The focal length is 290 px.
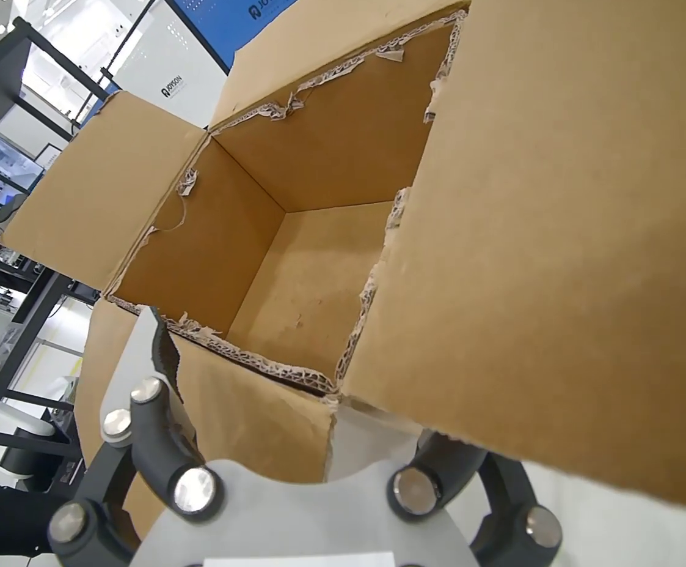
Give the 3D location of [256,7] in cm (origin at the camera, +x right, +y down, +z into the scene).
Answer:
(-60.2, -193.2, 191.8)

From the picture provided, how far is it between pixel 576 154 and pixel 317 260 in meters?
0.312

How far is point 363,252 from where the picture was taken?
13.21 inches

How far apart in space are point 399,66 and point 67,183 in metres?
0.355

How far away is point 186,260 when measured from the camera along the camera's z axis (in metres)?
0.342

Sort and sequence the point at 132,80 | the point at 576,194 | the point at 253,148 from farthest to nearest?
the point at 132,80, the point at 253,148, the point at 576,194

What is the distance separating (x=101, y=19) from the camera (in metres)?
3.051

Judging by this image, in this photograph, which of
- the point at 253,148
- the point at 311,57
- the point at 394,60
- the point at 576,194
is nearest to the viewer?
the point at 576,194

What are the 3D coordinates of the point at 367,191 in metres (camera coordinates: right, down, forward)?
(0.028, -0.104, 0.352)

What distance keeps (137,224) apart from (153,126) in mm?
128

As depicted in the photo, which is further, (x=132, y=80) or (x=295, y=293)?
(x=132, y=80)

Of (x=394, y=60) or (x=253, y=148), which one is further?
(x=253, y=148)

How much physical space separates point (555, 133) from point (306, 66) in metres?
0.249

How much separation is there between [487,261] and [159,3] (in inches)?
128.36

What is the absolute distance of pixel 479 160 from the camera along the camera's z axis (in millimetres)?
90

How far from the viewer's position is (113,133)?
1.040 feet

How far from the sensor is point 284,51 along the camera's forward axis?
0.289 metres

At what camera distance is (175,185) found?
1.068 feet

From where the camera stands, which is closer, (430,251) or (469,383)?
(469,383)

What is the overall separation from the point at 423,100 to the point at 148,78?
360.6 centimetres

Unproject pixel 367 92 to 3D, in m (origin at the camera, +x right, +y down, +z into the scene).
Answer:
(0.020, -0.154, 0.237)

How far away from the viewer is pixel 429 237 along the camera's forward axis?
92mm

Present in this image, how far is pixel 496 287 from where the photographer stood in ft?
0.239
